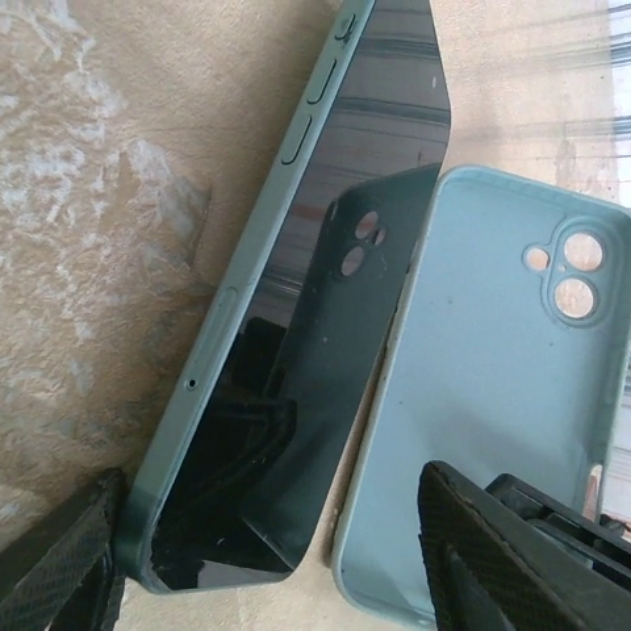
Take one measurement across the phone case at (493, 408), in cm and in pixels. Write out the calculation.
Real size ≈ 8.3 cm
Endpoints: (381, 378), (609, 440)
Size in pixels = sqrt((609 - 381)^2 + (440 - 378)^2) = 236 px
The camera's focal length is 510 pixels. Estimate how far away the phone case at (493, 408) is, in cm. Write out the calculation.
Depth = focal length * real size / size in pixels = 510 * 8.3 / 236 = 17.9 cm
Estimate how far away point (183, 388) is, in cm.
9.2
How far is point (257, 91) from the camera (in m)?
0.111
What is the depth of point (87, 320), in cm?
8.8
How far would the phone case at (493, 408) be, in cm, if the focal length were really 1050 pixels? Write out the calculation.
Depth = focal length * real size / size in pixels = 1050 * 8.3 / 236 = 36.9 cm
